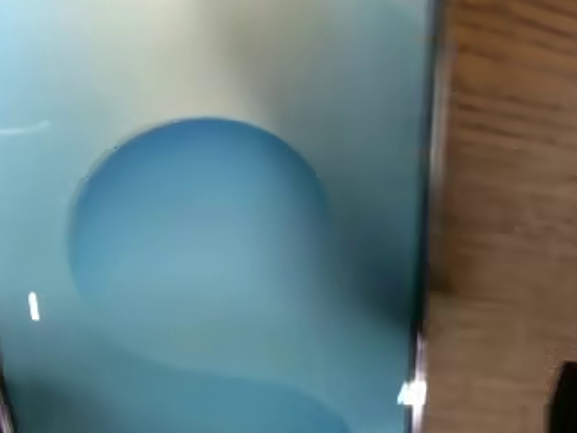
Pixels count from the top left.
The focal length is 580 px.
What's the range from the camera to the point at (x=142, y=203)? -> about 8.7 centimeters
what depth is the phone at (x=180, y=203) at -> about 8.7 centimeters
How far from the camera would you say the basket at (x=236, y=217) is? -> I don't see the basket anywhere in the frame.
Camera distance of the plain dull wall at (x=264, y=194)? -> I don't see a plain dull wall.
